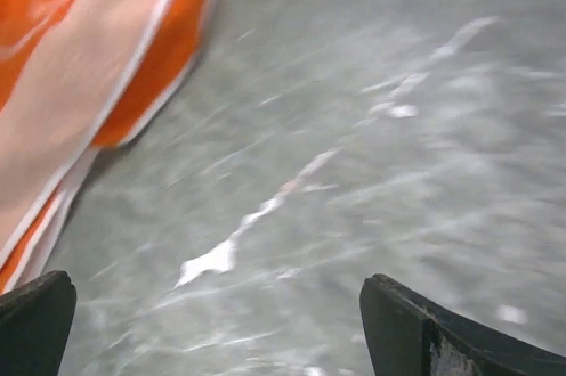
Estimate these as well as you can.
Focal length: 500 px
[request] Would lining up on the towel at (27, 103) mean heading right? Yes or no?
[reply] no
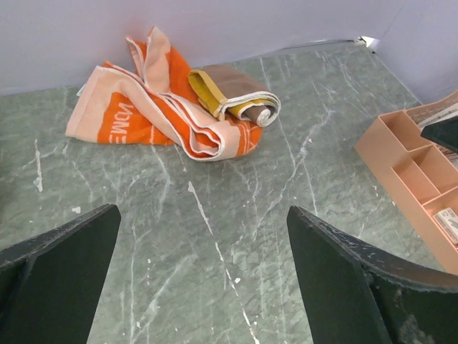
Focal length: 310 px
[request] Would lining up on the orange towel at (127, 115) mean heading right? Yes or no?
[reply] no
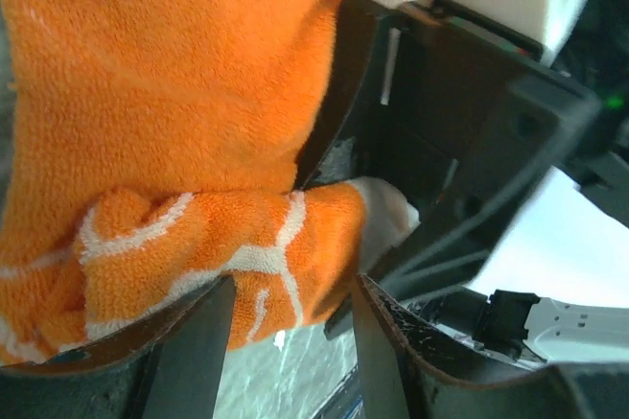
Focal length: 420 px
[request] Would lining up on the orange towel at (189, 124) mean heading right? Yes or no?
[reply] no
